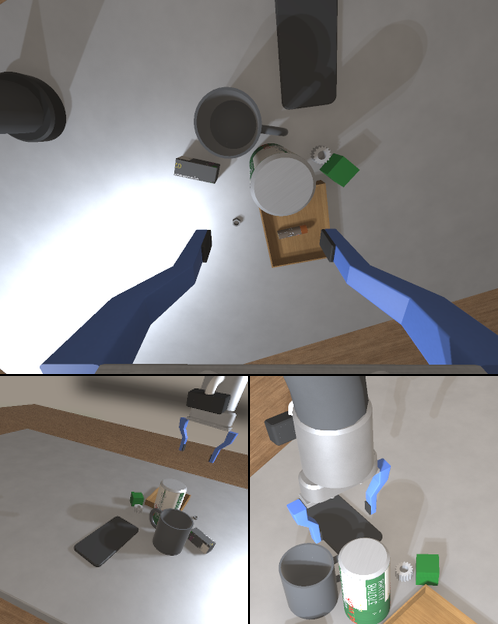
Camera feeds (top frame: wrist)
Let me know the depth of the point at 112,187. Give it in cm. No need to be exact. approximately 31 cm
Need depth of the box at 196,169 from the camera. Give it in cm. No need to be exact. approximately 27 cm
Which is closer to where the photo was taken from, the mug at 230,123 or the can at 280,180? the can
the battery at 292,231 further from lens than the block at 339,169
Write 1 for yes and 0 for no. 1
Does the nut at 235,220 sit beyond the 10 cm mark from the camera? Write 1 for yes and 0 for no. 1
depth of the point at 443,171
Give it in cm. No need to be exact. approximately 31 cm
